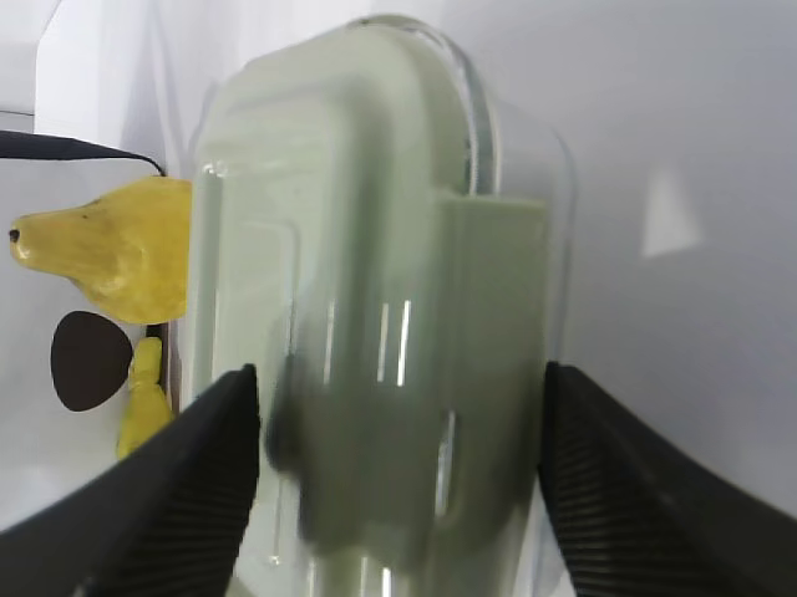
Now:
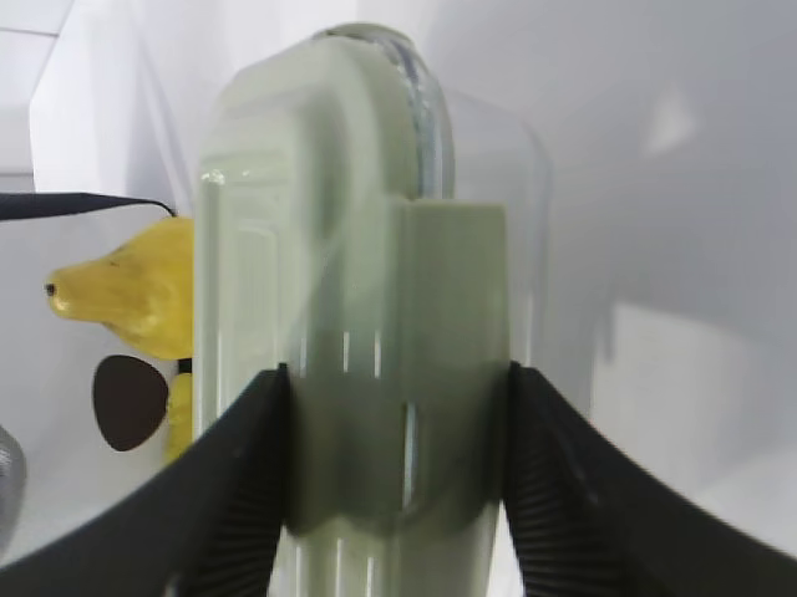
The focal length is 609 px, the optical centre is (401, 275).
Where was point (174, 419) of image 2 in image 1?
[135, 385]
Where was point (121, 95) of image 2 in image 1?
[126, 43]
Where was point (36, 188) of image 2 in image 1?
[35, 128]
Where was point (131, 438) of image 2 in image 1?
[87, 399]
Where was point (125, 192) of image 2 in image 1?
[119, 142]
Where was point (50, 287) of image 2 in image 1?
[14, 233]
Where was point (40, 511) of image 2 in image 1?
out of view
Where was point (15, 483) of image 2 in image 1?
out of view
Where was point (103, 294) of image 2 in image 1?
[70, 247]
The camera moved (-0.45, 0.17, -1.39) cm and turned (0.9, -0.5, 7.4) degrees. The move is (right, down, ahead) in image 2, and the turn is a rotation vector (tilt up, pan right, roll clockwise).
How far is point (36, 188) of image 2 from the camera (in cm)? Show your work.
In image 1: (35, 128)
Lens distortion: small
With the camera's turn undone = (35, 128) rotated by (-0.9, 0.5, -7.4) degrees = (28, 186)
Parallax in x = 28 - 36 = -8 px, too small to triangulate
Depth by eye: about 84.2 cm
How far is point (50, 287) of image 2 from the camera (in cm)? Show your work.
In image 1: (14, 233)
Lens distortion: small
With the camera's turn undone = (14, 233) rotated by (-0.9, 0.5, -7.4) degrees = (20, 292)
Parallax in x = 20 - 50 = -30 px
Pixels from centre = 20 - 401 = -381 px
Depth = (focal length * move right - pixels from centre * move ahead) / parallax = (609 * (-0.45) - (-381) * (-1.39)) / (-30) = (-274.05 - 529.59) / (-30) = -803.64 / (-30) = 26.8 cm
